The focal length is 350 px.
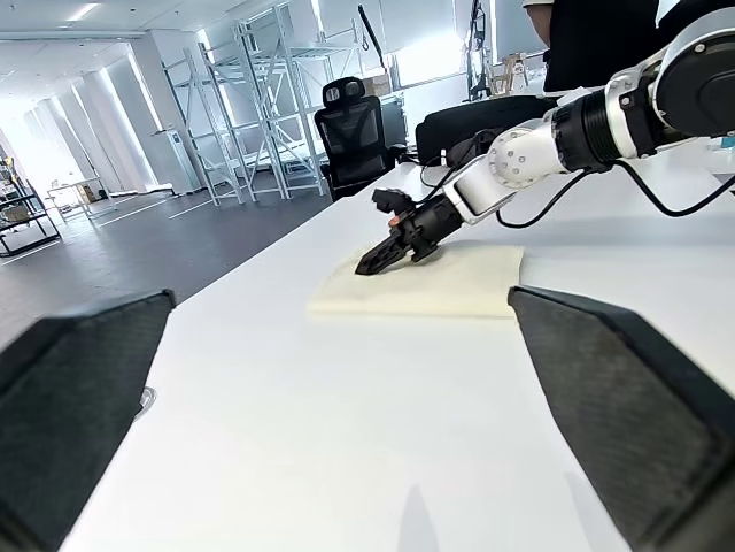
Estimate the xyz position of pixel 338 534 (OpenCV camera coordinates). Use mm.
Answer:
(-17, 144, 208)

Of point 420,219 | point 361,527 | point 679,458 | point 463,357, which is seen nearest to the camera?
point 679,458

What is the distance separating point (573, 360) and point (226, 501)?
259mm

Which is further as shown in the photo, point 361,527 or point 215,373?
point 215,373

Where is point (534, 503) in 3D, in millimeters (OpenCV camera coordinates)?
(97, 121, 201)

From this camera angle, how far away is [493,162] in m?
0.398

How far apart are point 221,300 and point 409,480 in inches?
18.11

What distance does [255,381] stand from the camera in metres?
0.365

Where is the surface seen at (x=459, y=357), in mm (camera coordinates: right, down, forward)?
(88, 61, 329)

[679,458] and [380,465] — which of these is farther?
[380,465]

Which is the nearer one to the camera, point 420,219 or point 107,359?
point 107,359

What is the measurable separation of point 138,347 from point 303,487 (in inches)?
7.98

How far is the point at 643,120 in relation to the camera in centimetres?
30.0

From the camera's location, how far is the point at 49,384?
5.4 centimetres

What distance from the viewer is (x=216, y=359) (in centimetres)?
42.2

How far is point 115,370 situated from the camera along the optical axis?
0.232ft

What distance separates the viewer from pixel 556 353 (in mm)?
74

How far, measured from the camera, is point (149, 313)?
0.083 meters

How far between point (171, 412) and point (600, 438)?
1.248 ft

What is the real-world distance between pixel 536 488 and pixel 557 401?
6.81 inches

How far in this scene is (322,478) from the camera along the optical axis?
244 mm

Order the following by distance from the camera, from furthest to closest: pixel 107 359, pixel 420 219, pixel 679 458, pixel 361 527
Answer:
pixel 420 219, pixel 361 527, pixel 107 359, pixel 679 458

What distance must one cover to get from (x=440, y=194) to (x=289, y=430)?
12.98 inches
